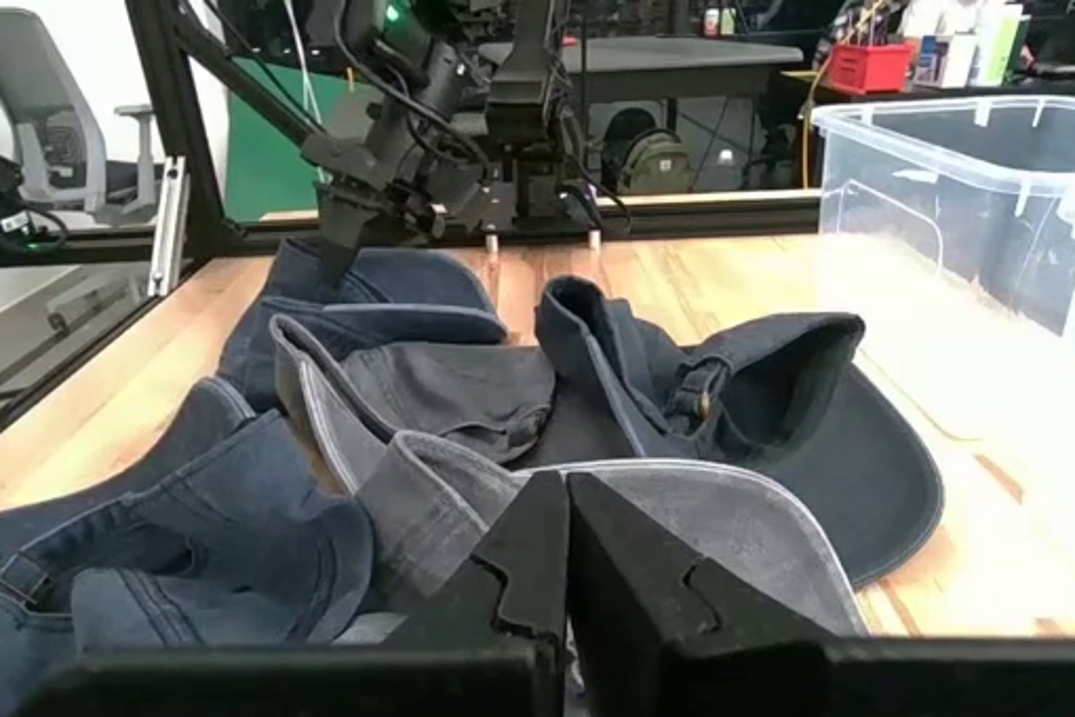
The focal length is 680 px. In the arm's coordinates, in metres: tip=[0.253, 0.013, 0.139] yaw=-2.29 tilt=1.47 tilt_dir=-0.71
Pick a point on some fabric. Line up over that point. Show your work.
Fabric: at (222, 559)
Going straight down, the gripper lands: below the image
Offset right in the image ≈ -0.138 m
Offset up in the image ≈ 0.130 m
Image right, in the arm's axes = (cos(yaw), sin(yaw)) = (cos(-2.29), sin(-2.29)) = (-0.659, -0.752)
Image up, in the arm's axes = (-sin(yaw), cos(yaw)) = (0.752, -0.659)
Move = offset right · image right + offset up · image up = -0.138 · (-0.659, -0.752) + 0.130 · (0.752, -0.659) = (0.189, 0.018) m
Goal = tip + move = (0.253, 0.013) + (0.189, 0.018) = (0.442, 0.031) m
Length of the move = √(0.189² + 0.018²) = 0.190 m
Lined up to begin with (within 0.02 m)? 0.190 ≥ 0.02, so no
